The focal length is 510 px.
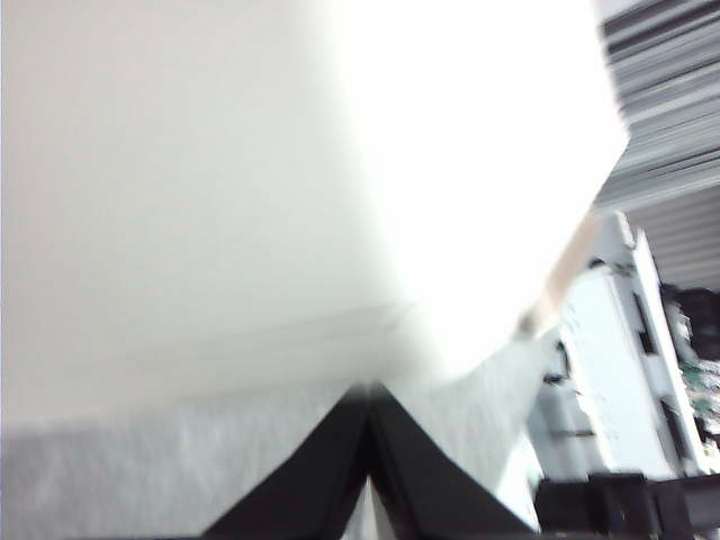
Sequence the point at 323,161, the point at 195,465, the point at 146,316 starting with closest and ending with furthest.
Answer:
the point at 323,161, the point at 146,316, the point at 195,465

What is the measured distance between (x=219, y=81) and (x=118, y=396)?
3.09 inches

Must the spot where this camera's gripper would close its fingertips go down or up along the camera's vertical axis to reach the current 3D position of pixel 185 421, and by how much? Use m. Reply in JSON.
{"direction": "down", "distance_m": 0.050}

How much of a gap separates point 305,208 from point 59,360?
79 millimetres

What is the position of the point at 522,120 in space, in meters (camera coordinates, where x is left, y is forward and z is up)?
(-0.045, 0.149, 0.044)

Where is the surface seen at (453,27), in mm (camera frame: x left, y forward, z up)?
(-19, 115, 54)

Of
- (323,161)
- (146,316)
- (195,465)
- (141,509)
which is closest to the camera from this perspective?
(323,161)

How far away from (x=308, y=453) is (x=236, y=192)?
0.048 meters

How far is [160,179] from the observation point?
97 mm

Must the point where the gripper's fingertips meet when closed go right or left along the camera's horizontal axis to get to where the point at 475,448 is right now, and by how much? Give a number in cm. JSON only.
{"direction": "right", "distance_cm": 10.9}

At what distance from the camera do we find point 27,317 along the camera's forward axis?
0.123m

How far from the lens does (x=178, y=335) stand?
0.355ft

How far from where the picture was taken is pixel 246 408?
303 mm

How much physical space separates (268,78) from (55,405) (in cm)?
10.6

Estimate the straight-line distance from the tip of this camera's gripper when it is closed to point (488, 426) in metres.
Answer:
0.482

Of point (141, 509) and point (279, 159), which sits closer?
point (279, 159)

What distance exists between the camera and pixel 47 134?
0.335 ft

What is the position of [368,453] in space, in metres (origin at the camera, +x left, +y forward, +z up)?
(0.000, 0.106, -0.038)

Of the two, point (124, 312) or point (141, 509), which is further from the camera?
point (141, 509)

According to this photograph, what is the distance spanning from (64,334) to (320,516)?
0.083 meters

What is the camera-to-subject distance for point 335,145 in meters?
0.086

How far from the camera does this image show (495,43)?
0.135 meters

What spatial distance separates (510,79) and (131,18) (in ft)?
0.316

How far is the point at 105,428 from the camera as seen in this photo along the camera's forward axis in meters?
0.237

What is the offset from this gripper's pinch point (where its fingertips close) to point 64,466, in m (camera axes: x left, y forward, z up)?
(0.131, 0.096, -0.054)

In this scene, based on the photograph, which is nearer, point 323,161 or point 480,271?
point 323,161

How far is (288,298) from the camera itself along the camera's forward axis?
97 millimetres
